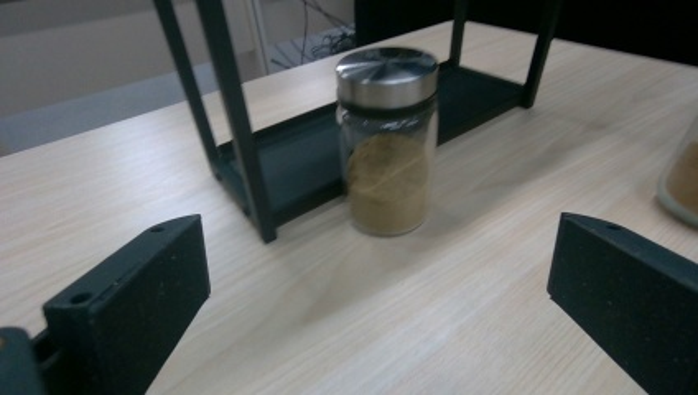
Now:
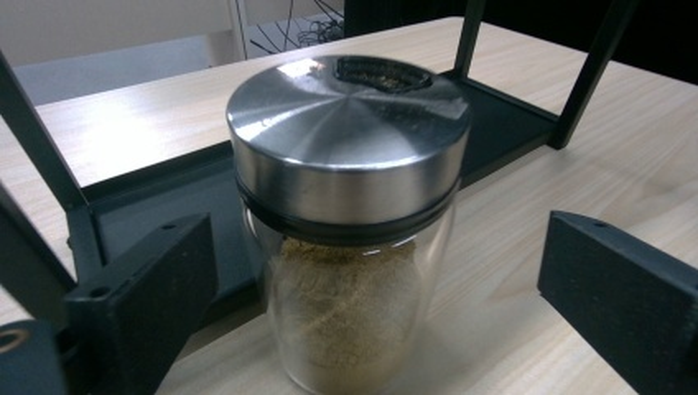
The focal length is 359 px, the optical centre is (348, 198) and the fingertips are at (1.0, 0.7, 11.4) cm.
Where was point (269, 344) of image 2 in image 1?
[344, 218]
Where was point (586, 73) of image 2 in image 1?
[538, 49]
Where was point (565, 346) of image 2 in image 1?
[520, 208]
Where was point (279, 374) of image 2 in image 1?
[351, 229]
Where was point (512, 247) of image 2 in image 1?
[489, 165]
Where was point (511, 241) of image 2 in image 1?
[489, 162]
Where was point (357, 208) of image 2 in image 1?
[387, 102]
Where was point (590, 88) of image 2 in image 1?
[542, 59]
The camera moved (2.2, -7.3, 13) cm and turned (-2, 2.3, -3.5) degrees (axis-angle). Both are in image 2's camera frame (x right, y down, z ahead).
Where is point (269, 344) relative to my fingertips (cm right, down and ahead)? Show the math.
Match in image 1: (344, 218)
Lens distortion: small
Without the rotation = (344, 218) rotated by (2, -2.3, 3.5) degrees = (329, 205)
Disparity in y = 205 - 344 = -139 px
Pixels from centre = 205 - 198 = 7 px
Depth = (focal length × move down - pixels from centre × move ahead) / disparity = (359 × (-7.3) - 7 × 13) / (-139) = (-2620.7 - 91) / (-139) = -2711.7 / (-139) = 19.5 cm
Right of the camera = (x - centre x) × depth / focal length = (269 - 348) × 19.5 / 359 = -4.3 cm
Down from the camera = (y - centre y) × depth / focal length = (344 - 198) × 19.5 / 359 = 7.9 cm
From the fingertips = (right, down, depth) - fingertips = (-4.3, 7.9, 19.5) - (1.0, 0.7, 11.4) = (-5.3, 7.2, 8.1) cm
Would the fingertips close on that exact spot? no
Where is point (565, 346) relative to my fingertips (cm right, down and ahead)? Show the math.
Match in image 1: (520, 208)
Lens distortion: small
Without the rotation = (520, 208) rotated by (2, -2.3, 3.5) degrees = (502, 205)
Disparity in y = 205 - 346 = -141 px
Pixels from centre = 205 - 198 = 7 px
Depth = (focal length × move down - pixels from centre × move ahead) / disparity = (359 × (-7.3) - 7 × 13) / (-141) = (-2620.7 - 91) / (-141) = -2711.7 / (-141) = 19.2 cm
Right of the camera = (x - centre x) × depth / focal length = (565 - 348) × 19.2 / 359 = 11.6 cm
Down from the camera = (y - centre y) × depth / focal length = (346 - 198) × 19.2 / 359 = 7.9 cm
From the fingertips = (right, down, depth) - fingertips = (11.6, 7.9, 19.2) - (1.0, 0.7, 11.4) = (10.6, 7.2, 7.8) cm
Would the fingertips close on that exact spot? no
